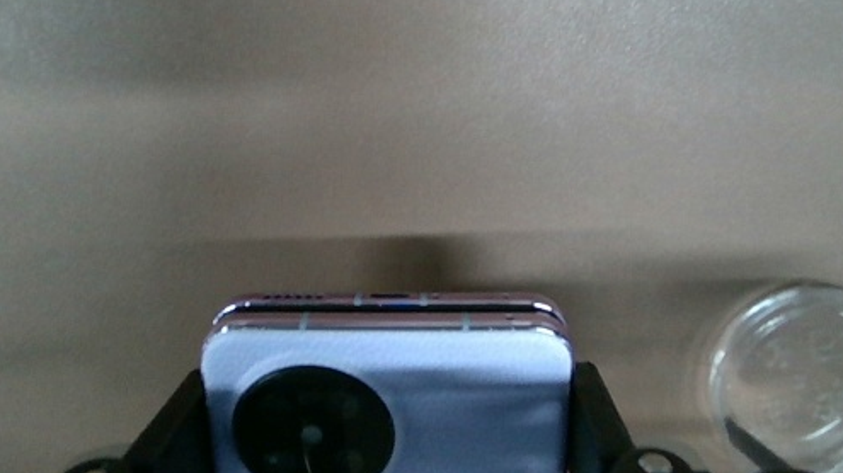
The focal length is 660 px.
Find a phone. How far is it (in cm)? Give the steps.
Pixel: (389, 422)
Edges: (212, 422), (567, 422)
Span in pixels = 567 - 212 = 355 px
Actual span ≈ 7.4 cm
Distance from the camera = focal length · actual span / span in pixels = 660 · 7.4 / 355 = 13.8 cm
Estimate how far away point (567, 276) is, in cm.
18.7
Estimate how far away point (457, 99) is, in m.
0.175
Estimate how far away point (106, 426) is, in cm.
19.1
